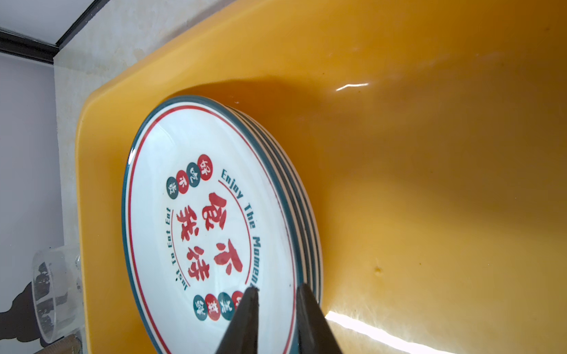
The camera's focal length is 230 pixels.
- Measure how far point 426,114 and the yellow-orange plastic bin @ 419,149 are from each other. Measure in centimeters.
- 1.7 centimeters
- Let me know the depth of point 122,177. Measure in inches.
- 8.8 inches
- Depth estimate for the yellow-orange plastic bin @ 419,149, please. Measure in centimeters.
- 12.0 centimeters
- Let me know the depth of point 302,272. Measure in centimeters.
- 11.3 centimeters
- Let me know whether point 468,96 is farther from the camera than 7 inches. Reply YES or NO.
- NO
